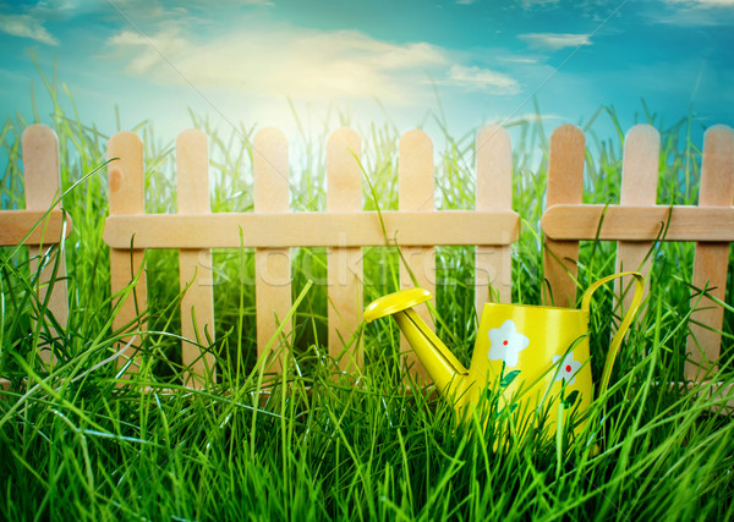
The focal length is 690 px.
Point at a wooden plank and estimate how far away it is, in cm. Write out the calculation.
Pixel: (313, 229)
Edge pixels: (104, 232), (519, 229)
Apparent size = √((519 - 104)² + (232 - 229)²) = 415 px
True size ≈ 12.7 cm
Depth = focal length × true size / apparent size = 690 × 12.7 / 415 = 21.1 cm
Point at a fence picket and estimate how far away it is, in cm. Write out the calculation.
Pixel: (196, 261)
Edge pixels: (191, 128), (198, 385)
Apparent size = √((198 - 191)² + (385 - 128)²) = 257 px
True size ≈ 8.1 cm
Depth = focal length × true size / apparent size = 690 × 8.1 / 257 = 21.7 cm
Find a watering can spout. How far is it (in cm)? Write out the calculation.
Pixel: (421, 338)
Edge pixels: (388, 295), (463, 389)
Apparent size = √((463 - 388)² + (389 - 295)²) = 120 px
True size ≈ 2.9 cm
Depth = focal length × true size / apparent size = 690 × 2.9 / 120 = 16.7 cm
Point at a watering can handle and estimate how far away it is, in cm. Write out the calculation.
Pixel: (624, 320)
Edge pixels: (602, 394), (624, 272)
Apparent size = √((624 - 602)² + (394 - 272)²) = 124 px
True size ≈ 2.8 cm
Depth = focal length × true size / apparent size = 690 × 2.8 / 124 = 15.6 cm
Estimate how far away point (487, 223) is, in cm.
21.0
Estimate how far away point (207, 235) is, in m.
0.213
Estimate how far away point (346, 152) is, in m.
0.214
